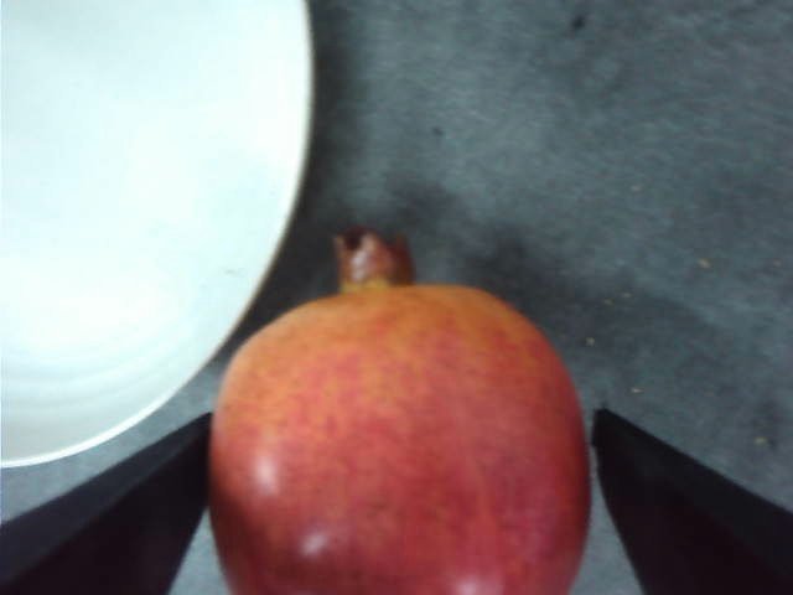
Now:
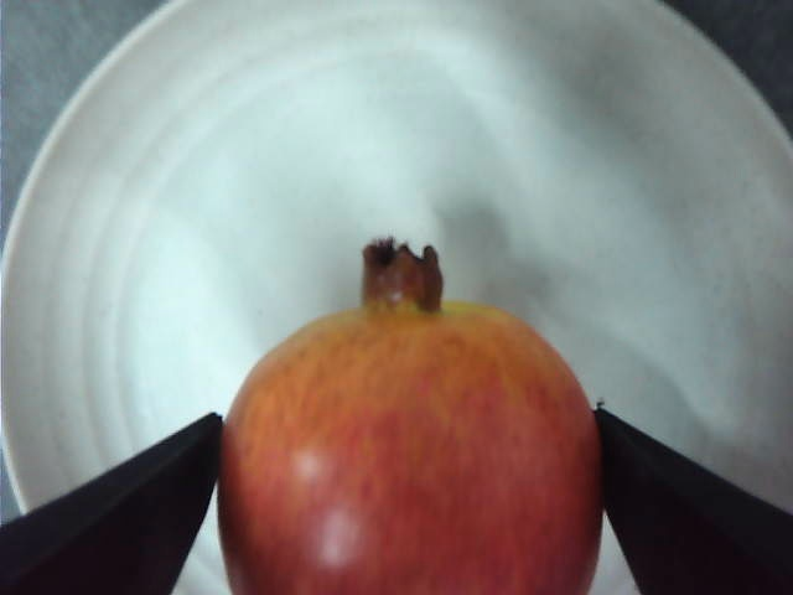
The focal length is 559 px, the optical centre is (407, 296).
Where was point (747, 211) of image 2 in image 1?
out of view
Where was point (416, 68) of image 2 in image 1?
out of view
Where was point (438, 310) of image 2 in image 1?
moved
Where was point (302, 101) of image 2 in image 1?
out of view
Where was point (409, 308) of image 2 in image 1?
moved
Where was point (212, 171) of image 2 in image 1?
out of view
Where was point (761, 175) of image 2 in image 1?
out of view
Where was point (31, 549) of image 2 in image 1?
on the gripper
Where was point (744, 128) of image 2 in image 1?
out of view
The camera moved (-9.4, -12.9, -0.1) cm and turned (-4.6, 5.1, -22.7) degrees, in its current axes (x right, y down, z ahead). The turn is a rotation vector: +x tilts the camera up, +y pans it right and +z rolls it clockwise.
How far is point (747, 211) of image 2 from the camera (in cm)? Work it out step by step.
Match in image 1: out of view, so can't triangulate
Estimated depth ≈ 14.1 cm
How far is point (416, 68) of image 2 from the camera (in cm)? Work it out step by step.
Match in image 1: out of view, so can't triangulate
Estimated depth ≈ 14.7 cm
